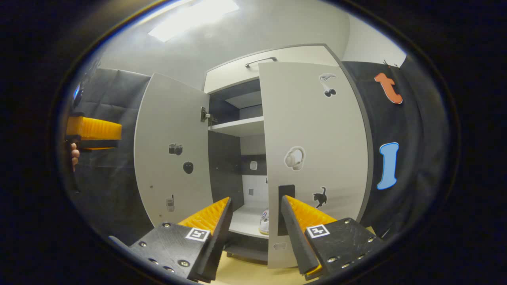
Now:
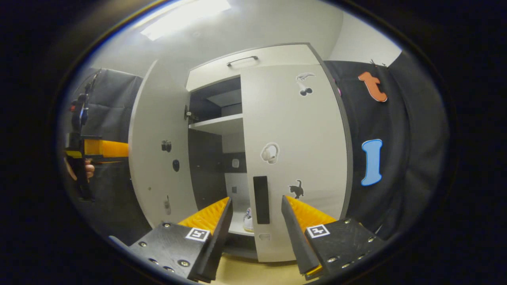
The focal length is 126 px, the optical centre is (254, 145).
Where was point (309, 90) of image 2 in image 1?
[333, 91]
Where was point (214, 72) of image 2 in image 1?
[233, 74]
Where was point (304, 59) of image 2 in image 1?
[324, 60]
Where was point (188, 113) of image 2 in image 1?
[207, 115]
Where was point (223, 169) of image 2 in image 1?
[240, 171]
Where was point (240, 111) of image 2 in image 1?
[260, 114]
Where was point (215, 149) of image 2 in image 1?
[234, 151]
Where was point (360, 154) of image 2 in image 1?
[378, 158]
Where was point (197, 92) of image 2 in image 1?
[215, 94]
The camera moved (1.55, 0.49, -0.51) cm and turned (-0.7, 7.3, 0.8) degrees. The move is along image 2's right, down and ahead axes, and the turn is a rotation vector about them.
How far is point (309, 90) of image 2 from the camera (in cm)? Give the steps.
Same point in image 1: (333, 91)
Lens distortion: too large to triangulate
Estimated depth ~ 25.9 cm
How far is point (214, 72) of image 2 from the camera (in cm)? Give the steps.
Same point in image 1: (233, 74)
Lens distortion: too large to triangulate
Estimated depth ~ 37.7 cm
